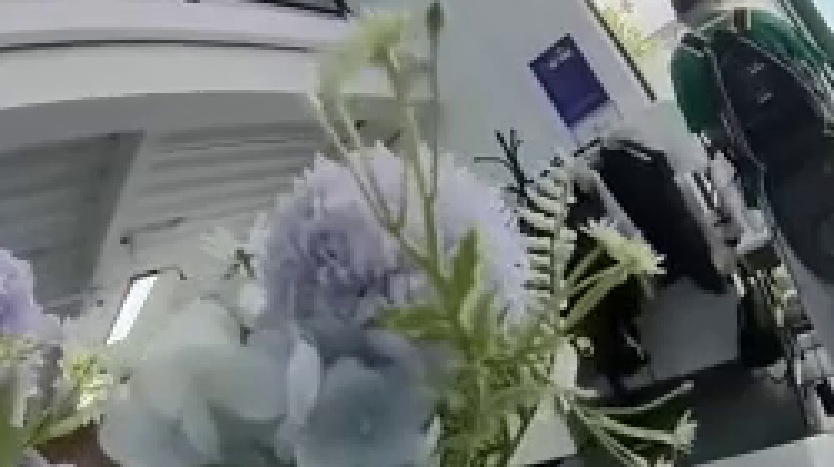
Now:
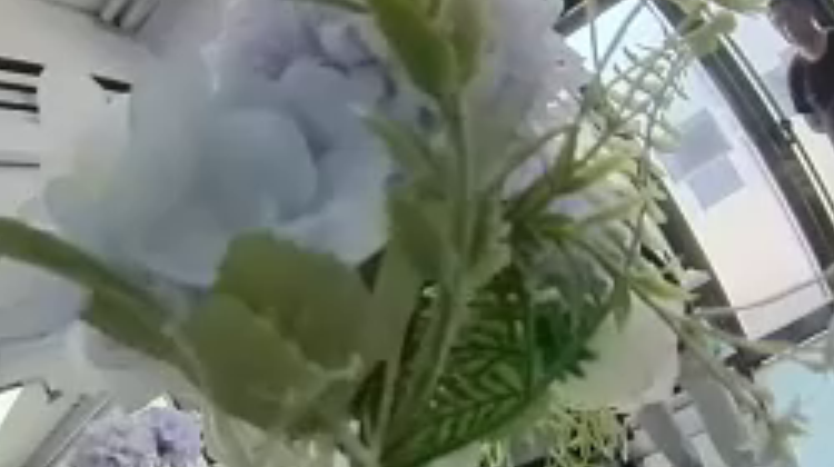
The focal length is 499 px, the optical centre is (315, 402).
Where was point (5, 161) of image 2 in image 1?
[124, 39]
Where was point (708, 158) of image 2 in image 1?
out of view
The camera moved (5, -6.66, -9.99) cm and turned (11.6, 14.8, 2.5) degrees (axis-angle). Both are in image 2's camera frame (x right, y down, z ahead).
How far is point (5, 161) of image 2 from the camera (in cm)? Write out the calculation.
In image 1: (124, 39)
Lens distortion: too large to triangulate
Depth ≈ 187.0 cm
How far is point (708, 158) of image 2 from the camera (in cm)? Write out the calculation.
In image 1: out of view, so can't triangulate
Depth ≈ 235.1 cm
